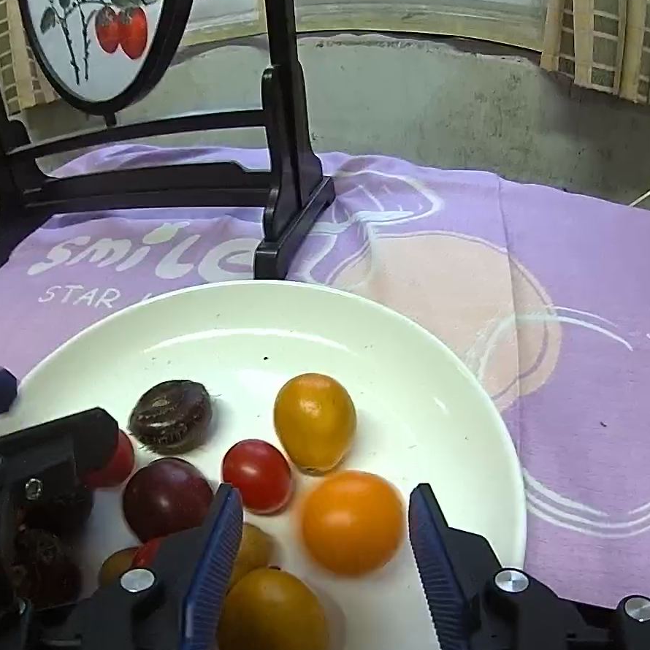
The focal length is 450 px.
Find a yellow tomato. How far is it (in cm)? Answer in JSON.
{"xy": [314, 421], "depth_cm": 18.2}
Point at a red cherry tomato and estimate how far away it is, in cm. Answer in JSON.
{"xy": [257, 474], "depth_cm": 17.2}
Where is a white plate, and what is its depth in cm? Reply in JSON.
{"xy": [442, 388], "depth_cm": 20.4}
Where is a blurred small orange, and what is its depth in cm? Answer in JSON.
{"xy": [352, 521], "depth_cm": 15.0}
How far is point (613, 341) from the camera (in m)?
0.236
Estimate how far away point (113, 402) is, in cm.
23.0
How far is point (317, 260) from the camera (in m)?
0.322
